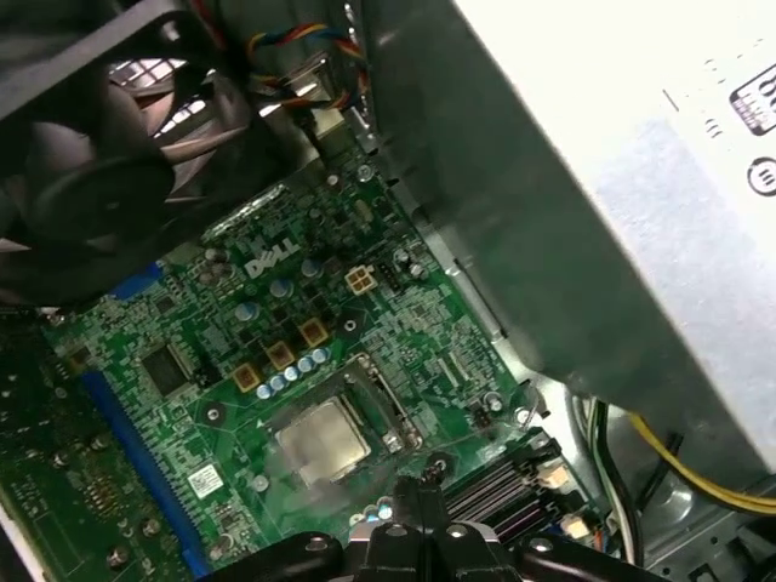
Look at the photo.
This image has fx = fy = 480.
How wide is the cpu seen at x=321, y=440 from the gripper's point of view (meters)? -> 0.033 meters
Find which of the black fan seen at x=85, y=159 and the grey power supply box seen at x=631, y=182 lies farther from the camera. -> The black fan
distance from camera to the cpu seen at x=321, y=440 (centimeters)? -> 21.4 centimeters
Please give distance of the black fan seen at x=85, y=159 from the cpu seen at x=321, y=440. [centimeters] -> 14.7 centimeters
